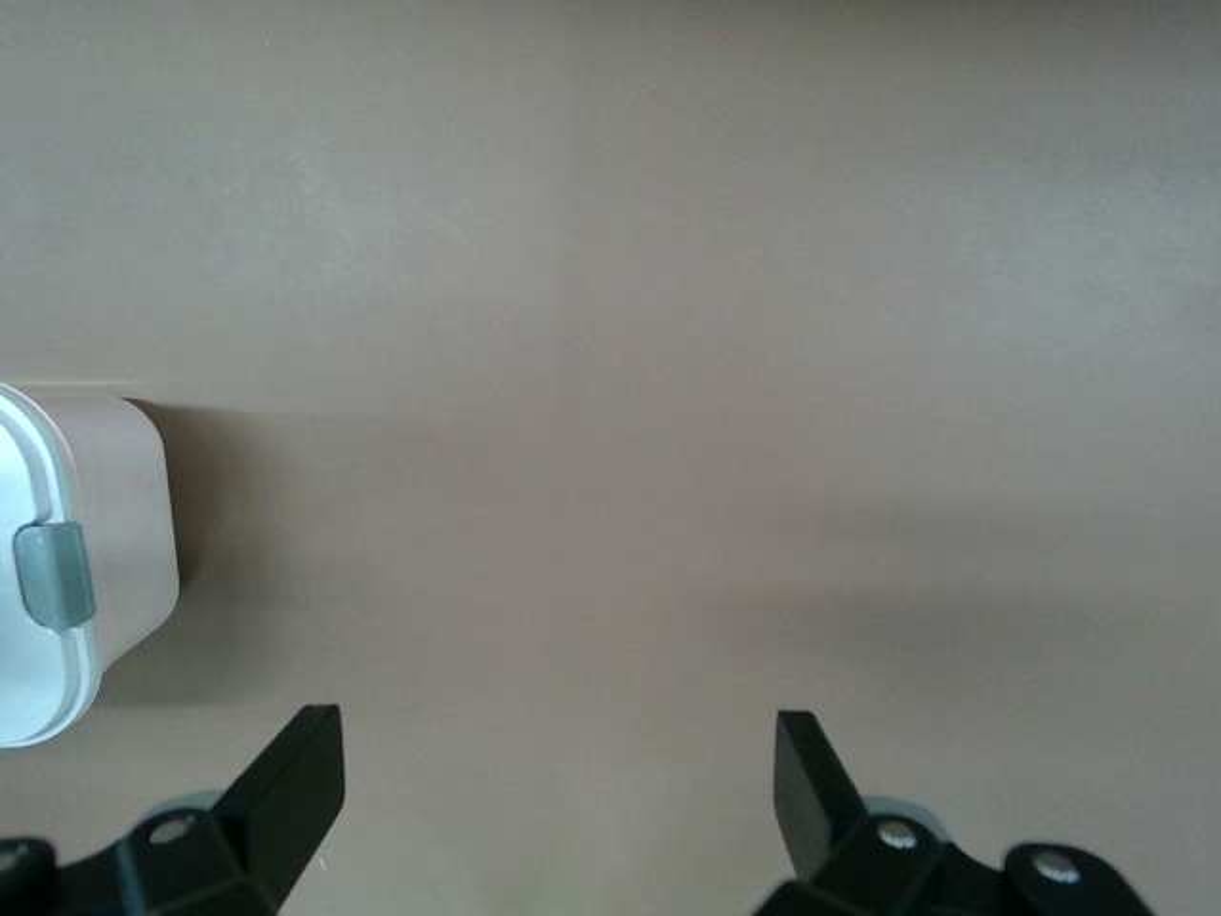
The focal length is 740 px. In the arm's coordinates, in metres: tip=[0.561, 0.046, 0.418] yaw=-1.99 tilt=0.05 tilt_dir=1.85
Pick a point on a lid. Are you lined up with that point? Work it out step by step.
Lid: pixel (48, 653)
Spot straight below the gripper: (615, 459)
Error right in the picture ~ -0.344 m
Error up in the picture ~ -0.095 m
Picture right, in the arm's axes = (cos(yaw), sin(yaw)) = (cos(-1.99), sin(-1.99)) = (-0.407, -0.913)
Picture up, in the arm's axes = (-sin(yaw), cos(yaw)) = (0.913, -0.407)
Move = error right * picture right + error up * picture up = -0.344 * (-0.407, -0.913) + (-0.095) * (0.913, -0.407) = (0.053, 0.353) m
Target = tip + move = (0.561, 0.046) + (0.053, 0.353) = (0.614, 0.399) m
Distance to move = sqrt(0.053**2 + 0.353**2) = 0.357 m
Lined up (within 0.02 m)? 0.357 >= 0.02, so no
